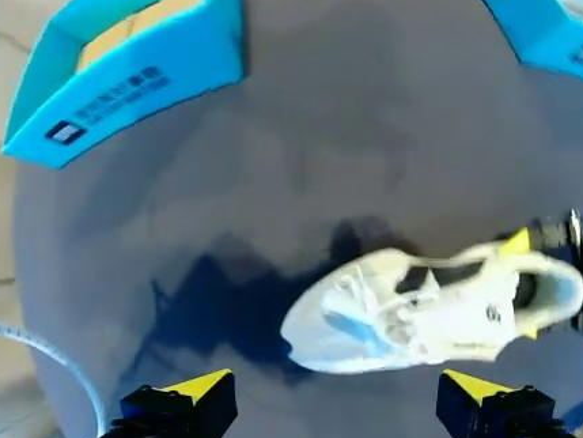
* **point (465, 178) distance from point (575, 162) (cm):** 21.6
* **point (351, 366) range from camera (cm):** 22.7
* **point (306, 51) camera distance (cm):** 33.4
